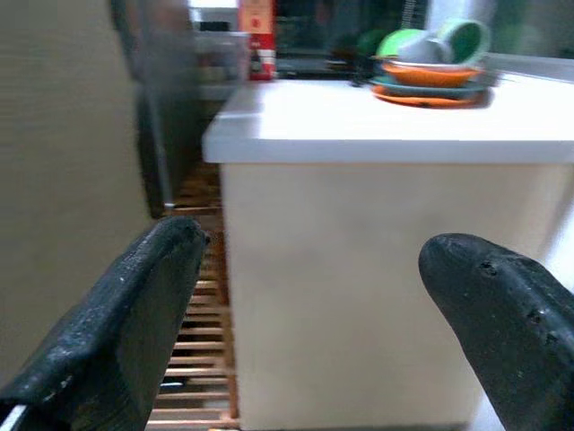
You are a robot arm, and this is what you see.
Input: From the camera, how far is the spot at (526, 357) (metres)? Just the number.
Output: 0.066
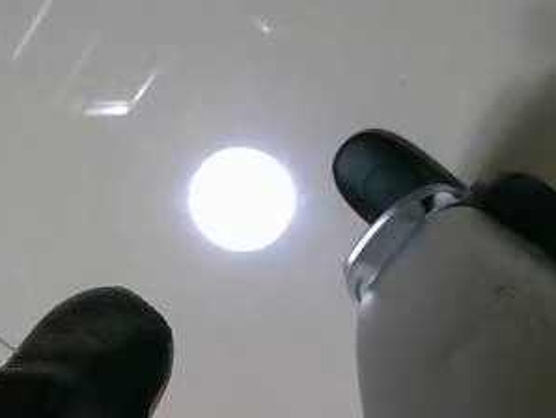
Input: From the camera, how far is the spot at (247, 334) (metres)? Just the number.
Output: 0.646
